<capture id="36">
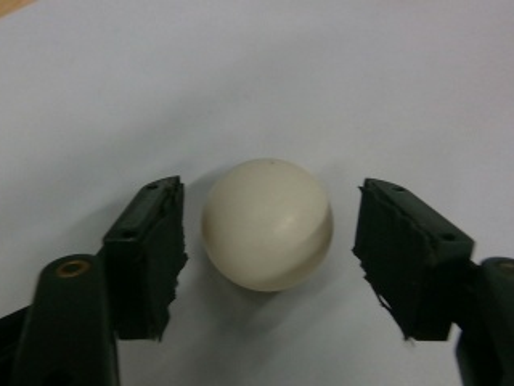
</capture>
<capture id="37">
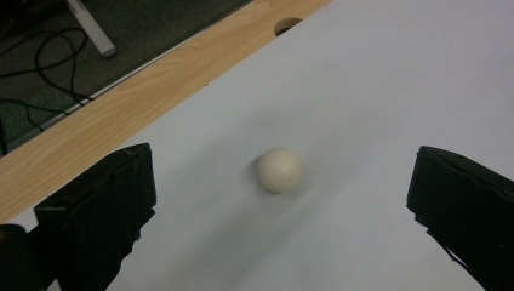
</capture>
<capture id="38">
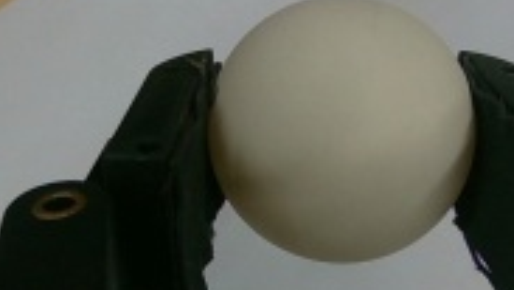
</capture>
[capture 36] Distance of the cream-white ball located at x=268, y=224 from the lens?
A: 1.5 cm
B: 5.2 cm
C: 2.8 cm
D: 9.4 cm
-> D
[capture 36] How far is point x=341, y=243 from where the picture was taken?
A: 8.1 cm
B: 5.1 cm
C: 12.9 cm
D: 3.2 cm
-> C
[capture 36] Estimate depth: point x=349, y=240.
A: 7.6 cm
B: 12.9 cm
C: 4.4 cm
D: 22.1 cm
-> B
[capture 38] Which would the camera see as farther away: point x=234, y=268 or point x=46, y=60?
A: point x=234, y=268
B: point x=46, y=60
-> B
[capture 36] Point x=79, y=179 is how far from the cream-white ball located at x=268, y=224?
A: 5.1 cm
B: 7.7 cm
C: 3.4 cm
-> B
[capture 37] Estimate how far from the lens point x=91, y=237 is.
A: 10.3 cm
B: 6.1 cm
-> B
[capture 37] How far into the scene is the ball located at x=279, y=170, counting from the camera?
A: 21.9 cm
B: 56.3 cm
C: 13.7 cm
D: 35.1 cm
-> A
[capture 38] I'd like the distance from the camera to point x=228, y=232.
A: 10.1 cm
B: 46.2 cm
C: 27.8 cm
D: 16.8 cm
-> C
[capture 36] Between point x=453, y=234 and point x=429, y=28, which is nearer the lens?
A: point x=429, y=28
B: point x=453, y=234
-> B
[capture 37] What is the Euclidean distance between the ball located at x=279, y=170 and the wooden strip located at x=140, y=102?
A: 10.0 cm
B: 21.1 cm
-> B
